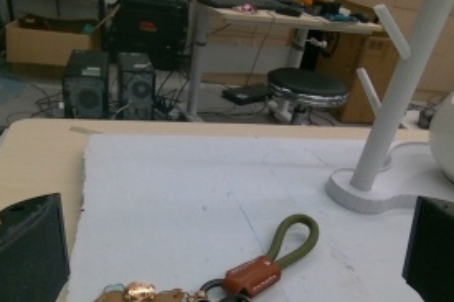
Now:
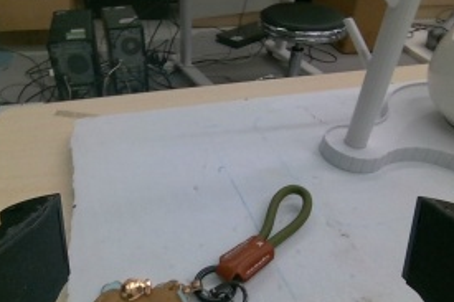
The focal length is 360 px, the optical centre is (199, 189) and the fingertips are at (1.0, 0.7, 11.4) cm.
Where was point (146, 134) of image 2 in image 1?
[158, 155]
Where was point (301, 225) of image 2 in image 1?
[308, 251]
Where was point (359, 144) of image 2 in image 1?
[365, 185]
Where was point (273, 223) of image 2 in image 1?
[280, 247]
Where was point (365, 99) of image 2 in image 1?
[373, 143]
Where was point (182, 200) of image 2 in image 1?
[190, 217]
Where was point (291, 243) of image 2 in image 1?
[297, 268]
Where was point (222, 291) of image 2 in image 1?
out of view
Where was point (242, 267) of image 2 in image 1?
[249, 283]
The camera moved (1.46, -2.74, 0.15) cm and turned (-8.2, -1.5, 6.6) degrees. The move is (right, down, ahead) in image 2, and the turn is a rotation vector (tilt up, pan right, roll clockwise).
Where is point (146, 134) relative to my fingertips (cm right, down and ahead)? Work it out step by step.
In image 1: (158, 155)
Lens distortion: small
Corrected for the turn = (158, 155) rotated by (8.2, 1.5, -6.6) degrees = (160, 107)
Shift in y = 107 - 134 = -27 px
Pixels from centre = 107 - 189 = -82 px
Depth = (focal length * move down - pixels from centre * move ahead) / shift = (360 * (-2.74) - (-82) * 0.15) / (-27) = (-986.4 - (-12.3)) / (-27) = -974.1 / (-27) = 36.1 cm
Right of the camera = (x - centre x) * depth / focal length = (146 - 199) * 36.1 / 360 = -5.3 cm
Down from the camera = (y - centre y) * depth / focal length = (134 - 189) * 36.1 / 360 = -5.5 cm
Offset = (right, down, depth) - fingertips = (-5.3, -5.5, 36.1) - (1.0, 0.7, 11.4) = (-6.3, -6.2, 24.7) cm
Would the fingertips close on that exact spot? no
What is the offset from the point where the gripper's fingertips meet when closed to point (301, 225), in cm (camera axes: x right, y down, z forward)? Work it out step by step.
In image 1: (308, 251)
Lens distortion: small
Corrected for the turn = (308, 251) rotated by (8.2, 1.5, -6.6) degrees = (320, 186)
Shift in y = 186 - 225 = -39 px
Pixels from centre = 186 - 189 = -3 px
Depth = (focal length * move down - pixels from centre * move ahead) / shift = (360 * (-2.74) - (-3) * 0.15) / (-39) = (-986.4 - (-0.45)) / (-39) = -985.95 / (-39) = 25.3 cm
Right of the camera = (x - centre x) * depth / focal length = (301 - 199) * 25.3 / 360 = 7.2 cm
Down from the camera = (y - centre y) * depth / focal length = (225 - 189) * 25.3 / 360 = 2.5 cm
Offset = (right, down, depth) - fingertips = (7.2, 2.5, 25.3) - (1.0, 0.7, 11.4) = (6.2, 1.8, 13.9) cm
Would the fingertips close on that exact spot? no
